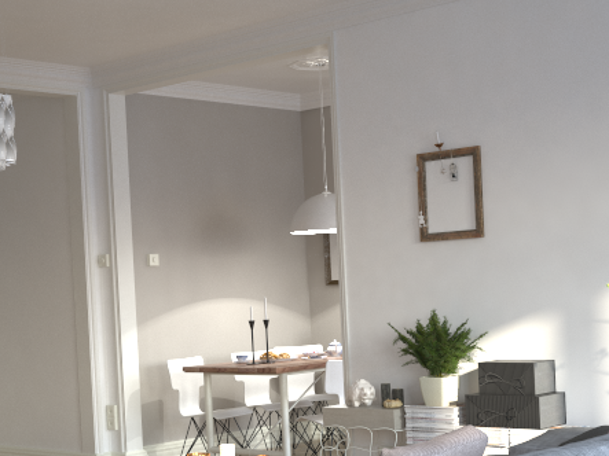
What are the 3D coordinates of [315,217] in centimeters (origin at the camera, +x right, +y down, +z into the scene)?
(7, -7, 829)

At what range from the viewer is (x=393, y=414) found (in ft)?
20.6

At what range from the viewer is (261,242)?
9.56m

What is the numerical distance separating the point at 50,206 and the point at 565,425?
13.7 ft

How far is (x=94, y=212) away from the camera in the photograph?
328 inches

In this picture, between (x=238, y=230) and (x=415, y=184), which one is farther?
(x=238, y=230)

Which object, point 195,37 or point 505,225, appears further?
point 195,37

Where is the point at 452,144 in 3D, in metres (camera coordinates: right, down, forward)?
(0.77, -0.43, 6.43)

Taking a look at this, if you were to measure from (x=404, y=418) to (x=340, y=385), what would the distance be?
1106mm

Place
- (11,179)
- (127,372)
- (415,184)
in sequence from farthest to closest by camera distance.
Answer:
(11,179)
(127,372)
(415,184)

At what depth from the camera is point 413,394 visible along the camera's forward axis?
21.6ft

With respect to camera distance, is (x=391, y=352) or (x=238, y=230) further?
(x=238, y=230)

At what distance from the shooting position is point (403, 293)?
21.8ft

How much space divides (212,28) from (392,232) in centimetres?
168

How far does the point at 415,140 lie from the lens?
259 inches

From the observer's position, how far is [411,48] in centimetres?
661

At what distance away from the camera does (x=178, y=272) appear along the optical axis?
8.87 meters

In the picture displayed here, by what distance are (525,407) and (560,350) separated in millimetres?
360

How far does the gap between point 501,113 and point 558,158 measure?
410 mm

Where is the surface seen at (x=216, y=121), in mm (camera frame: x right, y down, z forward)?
(-666, -800, 9278)

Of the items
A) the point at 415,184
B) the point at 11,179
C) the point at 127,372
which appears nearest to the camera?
the point at 415,184

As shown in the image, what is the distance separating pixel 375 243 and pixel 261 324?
2.90m

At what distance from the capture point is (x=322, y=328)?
32.2 ft
